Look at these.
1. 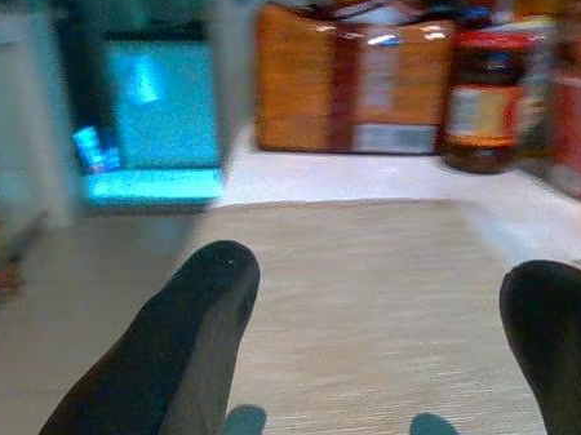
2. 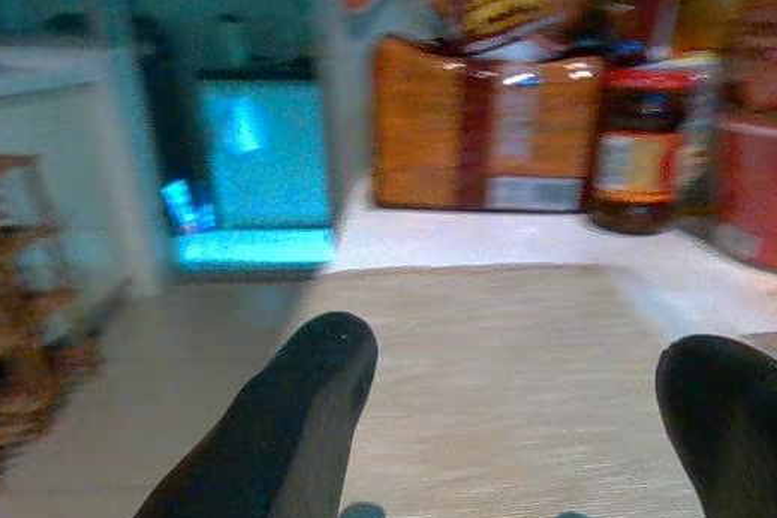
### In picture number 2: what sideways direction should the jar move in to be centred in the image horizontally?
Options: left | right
left

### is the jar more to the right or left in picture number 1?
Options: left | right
right

